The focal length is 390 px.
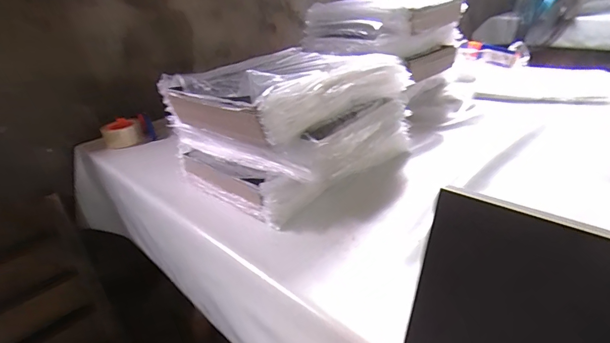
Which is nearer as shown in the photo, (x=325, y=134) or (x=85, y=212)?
(x=325, y=134)

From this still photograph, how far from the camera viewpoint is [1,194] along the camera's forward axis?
3.294 ft

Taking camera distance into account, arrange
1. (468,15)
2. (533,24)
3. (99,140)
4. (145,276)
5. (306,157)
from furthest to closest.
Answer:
(468,15)
(533,24)
(145,276)
(99,140)
(306,157)

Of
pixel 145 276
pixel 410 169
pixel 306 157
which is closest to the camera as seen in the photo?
pixel 306 157

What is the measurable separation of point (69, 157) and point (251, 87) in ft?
2.414

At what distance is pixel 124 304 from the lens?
46.09 inches

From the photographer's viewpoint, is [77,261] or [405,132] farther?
[77,261]

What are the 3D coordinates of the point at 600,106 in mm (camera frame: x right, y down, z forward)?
(684, -151, 902)

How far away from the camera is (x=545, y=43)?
189.8 cm

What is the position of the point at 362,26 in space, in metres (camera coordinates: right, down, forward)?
(0.151, -0.379, 1.021)

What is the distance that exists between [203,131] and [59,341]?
82.7cm

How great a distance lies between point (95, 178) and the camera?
41.94 inches

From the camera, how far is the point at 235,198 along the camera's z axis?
67.9cm

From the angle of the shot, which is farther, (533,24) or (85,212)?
(533,24)

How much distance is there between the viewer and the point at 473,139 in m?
0.846

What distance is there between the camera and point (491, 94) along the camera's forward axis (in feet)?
3.434

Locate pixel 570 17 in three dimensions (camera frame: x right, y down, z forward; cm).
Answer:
(133.4, -77.2, 195.6)

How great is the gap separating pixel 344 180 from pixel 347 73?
193mm

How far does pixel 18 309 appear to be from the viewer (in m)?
1.026

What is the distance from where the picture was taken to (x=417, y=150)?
2.725 ft

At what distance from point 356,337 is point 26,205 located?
0.993 metres

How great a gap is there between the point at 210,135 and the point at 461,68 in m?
0.870

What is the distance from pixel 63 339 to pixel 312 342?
3.194 ft
